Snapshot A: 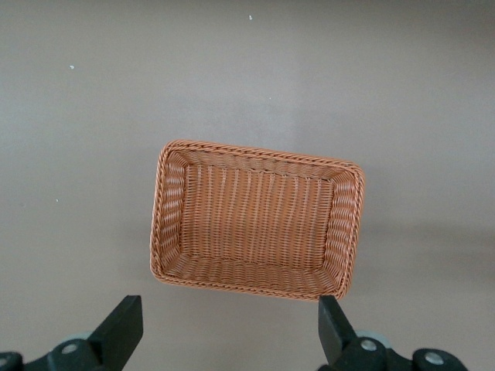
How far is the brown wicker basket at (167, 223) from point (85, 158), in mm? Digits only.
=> 203
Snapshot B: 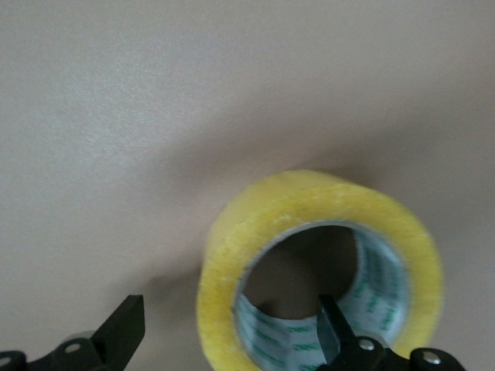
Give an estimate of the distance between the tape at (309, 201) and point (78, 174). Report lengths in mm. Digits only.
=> 119
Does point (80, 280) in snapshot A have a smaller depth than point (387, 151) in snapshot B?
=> No
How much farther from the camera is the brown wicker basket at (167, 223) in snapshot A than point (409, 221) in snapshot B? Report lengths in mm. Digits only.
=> 399
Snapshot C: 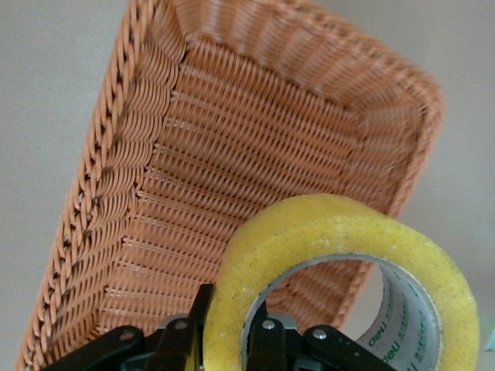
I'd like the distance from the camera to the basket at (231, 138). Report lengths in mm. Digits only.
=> 261
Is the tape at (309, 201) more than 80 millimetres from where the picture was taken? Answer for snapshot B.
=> Yes
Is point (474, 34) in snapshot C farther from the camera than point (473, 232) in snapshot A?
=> No
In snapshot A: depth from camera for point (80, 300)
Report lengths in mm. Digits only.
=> 574
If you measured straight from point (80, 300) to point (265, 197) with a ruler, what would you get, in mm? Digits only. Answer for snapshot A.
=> 408
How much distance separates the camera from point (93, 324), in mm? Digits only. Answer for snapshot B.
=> 167
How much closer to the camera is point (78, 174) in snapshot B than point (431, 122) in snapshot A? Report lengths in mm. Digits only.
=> 399
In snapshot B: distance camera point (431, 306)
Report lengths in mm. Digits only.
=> 131
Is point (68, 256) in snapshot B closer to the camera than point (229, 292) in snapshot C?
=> No
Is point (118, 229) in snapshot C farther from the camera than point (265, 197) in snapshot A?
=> No
